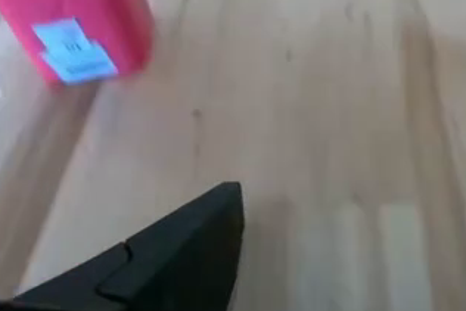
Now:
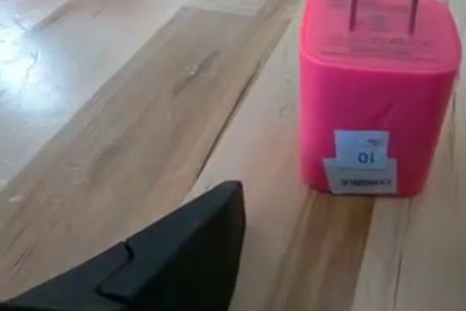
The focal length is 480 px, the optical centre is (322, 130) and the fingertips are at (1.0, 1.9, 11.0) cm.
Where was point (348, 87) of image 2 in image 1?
out of view
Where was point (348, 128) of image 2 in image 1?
[42, 23]
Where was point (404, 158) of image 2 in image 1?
[104, 39]
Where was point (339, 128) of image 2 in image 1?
[35, 24]
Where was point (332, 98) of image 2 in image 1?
out of view
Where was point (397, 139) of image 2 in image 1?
[87, 23]
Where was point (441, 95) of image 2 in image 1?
out of view
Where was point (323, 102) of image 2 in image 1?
[8, 4]
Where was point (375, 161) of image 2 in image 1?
[81, 47]
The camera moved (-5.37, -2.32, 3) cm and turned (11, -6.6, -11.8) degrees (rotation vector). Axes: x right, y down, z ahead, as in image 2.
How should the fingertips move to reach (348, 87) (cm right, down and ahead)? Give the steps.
In image 1: out of view, so can't triangulate
Depth ≈ 8.9 cm
Right of the camera = (x - centre x) · depth / focal length = (348 - 322) · 8.9 / 480 = 0.5 cm
Down from the camera = (y - centre y) · depth / focal length = (87 - 130) · 8.9 / 480 = -0.8 cm
From the fingertips = (right, down, depth) - fingertips = (0.5, -0.8, 8.9) - (1.0, 1.9, 11.0) = (-0.5, -2.7, -2.1) cm
If I closed now, would that point be between the fingertips? no
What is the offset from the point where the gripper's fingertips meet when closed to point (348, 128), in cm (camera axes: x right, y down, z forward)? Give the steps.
In image 1: (42, 23)
Lens distortion: small
With the camera's turn undone = (42, 23) rotated by (-11, 6.6, 11.8) degrees = (135, 75)
Disparity in x = 135 - 348 = -213 px
Pixels from centre = 135 - 322 = -187 px
Depth = (focal length · move right - pixels from centre · move ahead) / disparity = (480 · (-5.37) - (-187) · 3) / (-213) = (-2577.6 - (-561)) / (-213) = -2016.6 / (-213) = 9.5 cm
Right of the camera = (x - centre x) · depth / focal length = (348 - 322) · 9.5 / 480 = 0.5 cm
Down from the camera = (y - centre y) · depth / focal length = (128 - 130) · 9.5 / 480 = 0.0 cm
From the fingertips = (right, down, depth) - fingertips = (0.5, 0.0, 9.5) - (1.0, 1.9, 11.0) = (-0.5, -1.9, -1.5) cm
If I closed now, would that point be between the fingertips? no
